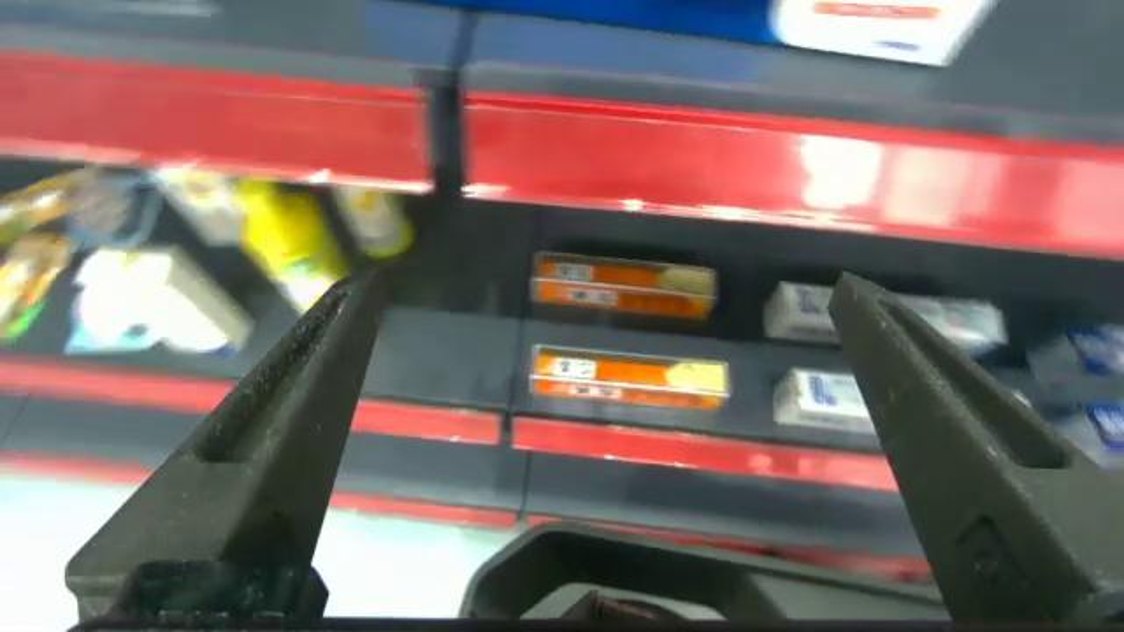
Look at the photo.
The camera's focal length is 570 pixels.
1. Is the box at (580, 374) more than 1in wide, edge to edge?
yep
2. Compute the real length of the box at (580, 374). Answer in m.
0.188
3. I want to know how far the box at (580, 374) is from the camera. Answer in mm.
556
